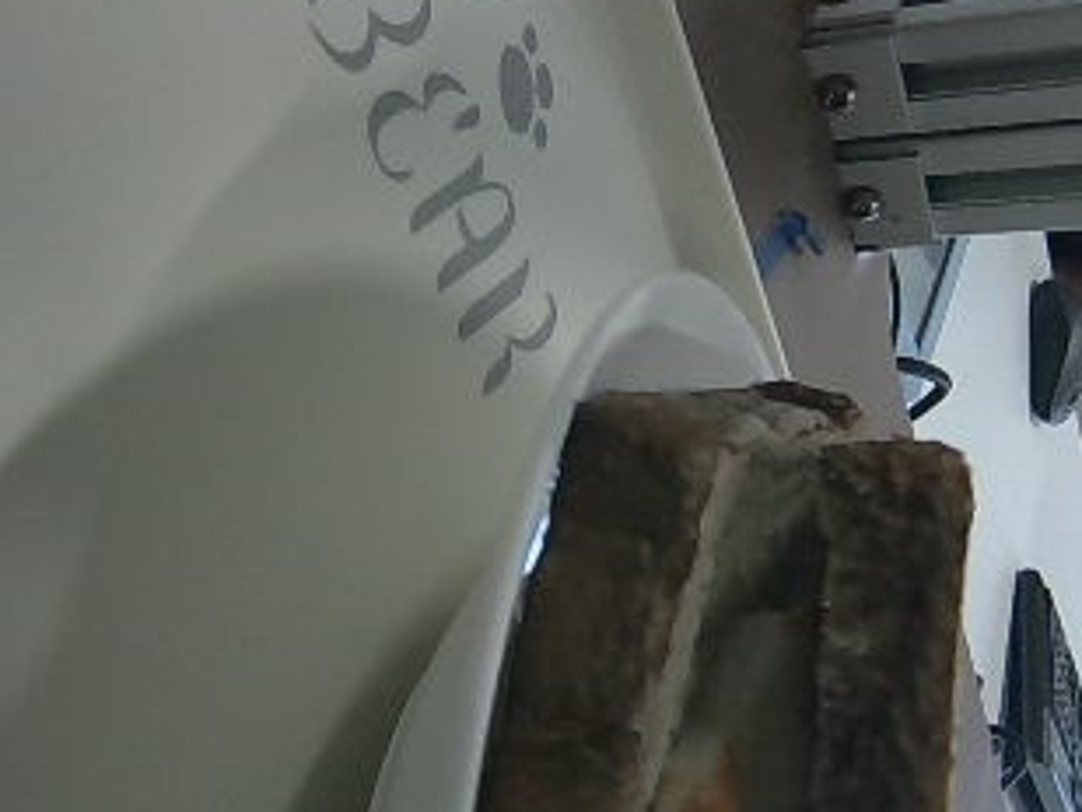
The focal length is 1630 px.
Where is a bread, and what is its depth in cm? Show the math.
Position in the image: (747, 586)
Edges: (484, 774), (938, 805)
Apparent size = sqrt((938 - 484)**2 + (805 - 774)**2) = 455 px
Real size ~ 5.1 cm
Distance from the camera = focal length * real size / apparent size = 1630 * 5.1 / 455 = 18.3 cm
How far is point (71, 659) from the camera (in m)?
0.178
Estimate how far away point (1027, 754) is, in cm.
106.9
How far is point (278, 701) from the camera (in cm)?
21.0
